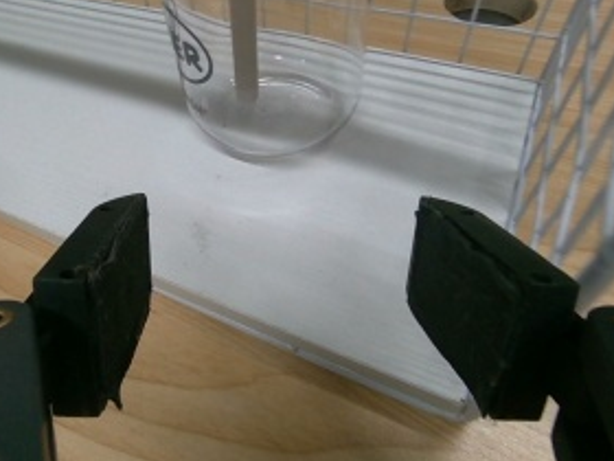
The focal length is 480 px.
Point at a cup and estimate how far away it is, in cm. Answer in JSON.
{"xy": [264, 9], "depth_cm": 14.0}
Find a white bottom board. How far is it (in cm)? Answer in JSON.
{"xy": [3, 88], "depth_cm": 24.6}
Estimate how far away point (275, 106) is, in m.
0.17
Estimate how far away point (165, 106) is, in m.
0.22
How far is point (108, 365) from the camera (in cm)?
7.7
